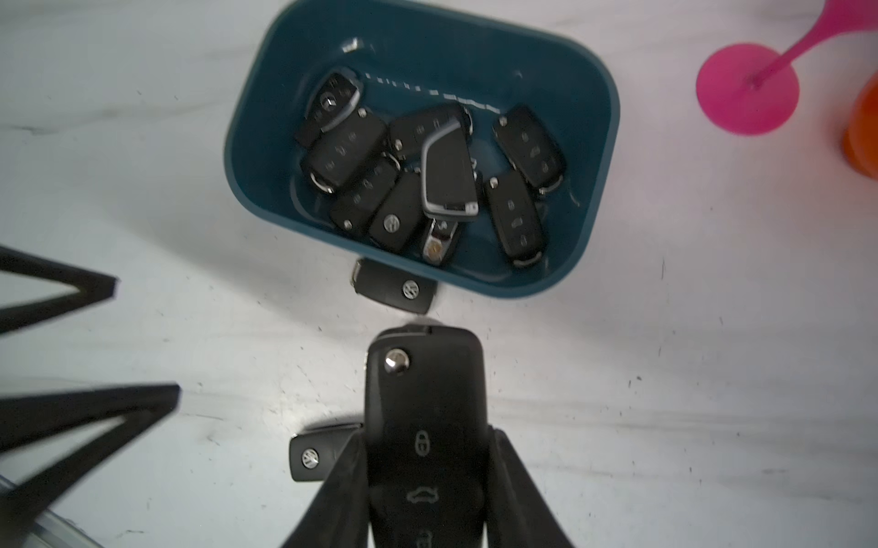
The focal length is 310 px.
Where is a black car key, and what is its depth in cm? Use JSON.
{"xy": [532, 151], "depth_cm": 24.2}
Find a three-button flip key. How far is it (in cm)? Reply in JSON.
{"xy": [409, 130], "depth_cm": 25.0}
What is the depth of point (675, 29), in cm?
26.7
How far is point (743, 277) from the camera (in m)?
0.235
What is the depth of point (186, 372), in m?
0.254
